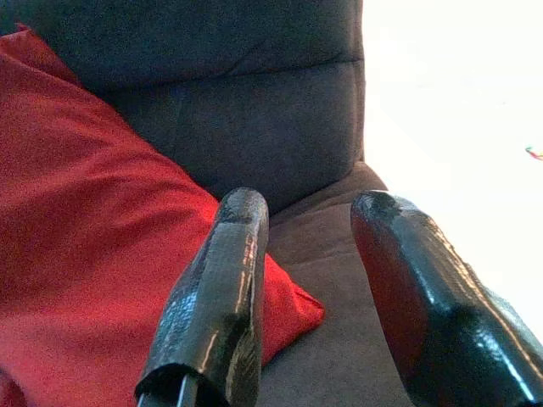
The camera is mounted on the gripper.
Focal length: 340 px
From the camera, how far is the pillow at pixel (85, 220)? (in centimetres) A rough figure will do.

43 cm

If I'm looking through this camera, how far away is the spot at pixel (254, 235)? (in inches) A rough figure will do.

3 in

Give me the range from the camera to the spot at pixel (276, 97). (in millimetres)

504 mm

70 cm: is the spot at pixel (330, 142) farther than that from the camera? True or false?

false

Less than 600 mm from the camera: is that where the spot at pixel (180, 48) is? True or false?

true

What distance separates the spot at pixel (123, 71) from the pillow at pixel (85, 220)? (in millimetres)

237 mm

